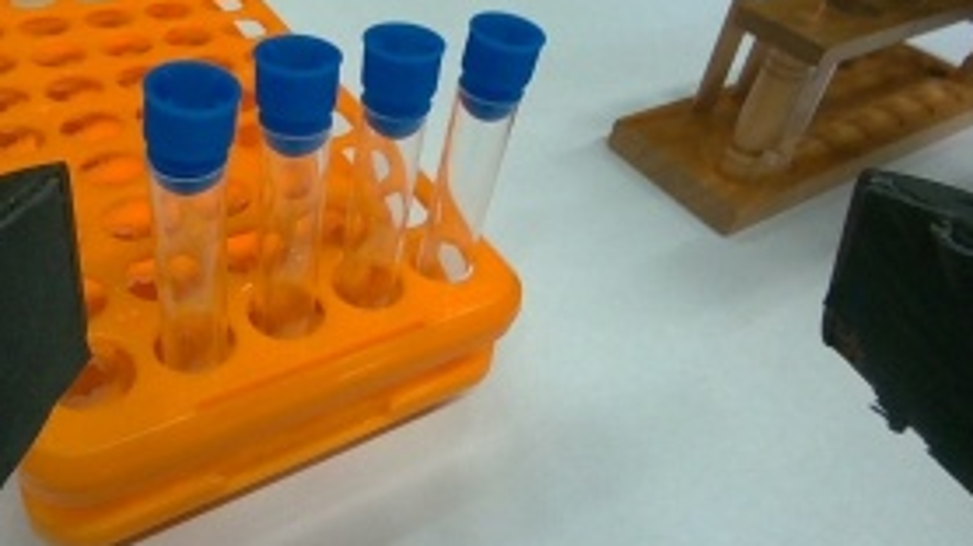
### What distance is there between the corner test tube near [509, 40] and the blue cap near [404, 47] in inches?
The distance is about 0.9 in.

### What would you say the width of the blue cap near [404, 47] is in inches?
I'd put it at 0.6 in.

### How long would the blue cap near [404, 47] be if I held it up to a ruler in inches?
Somewhere around 0.9 in.

